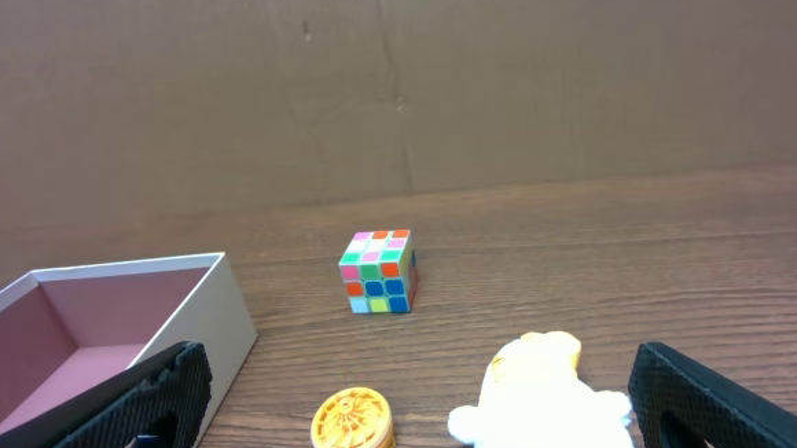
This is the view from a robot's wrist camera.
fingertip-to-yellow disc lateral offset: 3.9 cm to the left
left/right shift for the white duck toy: 6.1 cm to the right
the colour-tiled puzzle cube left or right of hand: left
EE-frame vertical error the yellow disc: 17.0 cm down
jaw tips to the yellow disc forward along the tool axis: 12.2 cm
